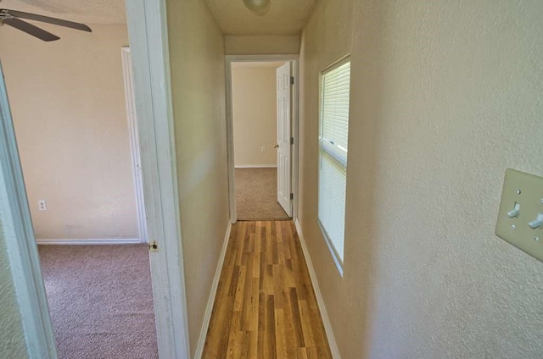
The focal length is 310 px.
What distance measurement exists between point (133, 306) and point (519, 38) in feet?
8.71

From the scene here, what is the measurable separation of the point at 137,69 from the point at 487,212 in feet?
4.11

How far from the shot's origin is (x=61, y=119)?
312cm

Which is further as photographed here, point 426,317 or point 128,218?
point 128,218

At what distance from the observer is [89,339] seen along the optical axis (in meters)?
2.03

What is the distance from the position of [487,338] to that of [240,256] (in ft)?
9.13

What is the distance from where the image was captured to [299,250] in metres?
3.30

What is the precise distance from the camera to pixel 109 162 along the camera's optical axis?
3.26 metres

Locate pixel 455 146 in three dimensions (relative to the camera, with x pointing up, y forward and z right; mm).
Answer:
(66, 632, 374)

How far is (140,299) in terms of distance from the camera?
246 centimetres

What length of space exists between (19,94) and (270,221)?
3018mm

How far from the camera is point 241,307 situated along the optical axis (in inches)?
93.4

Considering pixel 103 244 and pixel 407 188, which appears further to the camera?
pixel 103 244

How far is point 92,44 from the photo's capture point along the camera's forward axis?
9.81ft

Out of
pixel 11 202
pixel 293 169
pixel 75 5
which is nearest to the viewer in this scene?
pixel 11 202

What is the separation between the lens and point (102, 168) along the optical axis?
327cm

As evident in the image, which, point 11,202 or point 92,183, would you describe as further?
point 92,183

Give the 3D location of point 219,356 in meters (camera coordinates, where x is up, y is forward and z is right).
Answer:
(-1.09, 1.90, -0.32)

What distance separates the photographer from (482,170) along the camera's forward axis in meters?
0.55

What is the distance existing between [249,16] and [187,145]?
1.67 m

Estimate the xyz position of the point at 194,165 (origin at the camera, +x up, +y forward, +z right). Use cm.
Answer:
(8, 187, -46)

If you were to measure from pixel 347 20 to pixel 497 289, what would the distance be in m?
1.37

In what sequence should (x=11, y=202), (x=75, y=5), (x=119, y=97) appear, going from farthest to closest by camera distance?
(x=119, y=97) → (x=75, y=5) → (x=11, y=202)
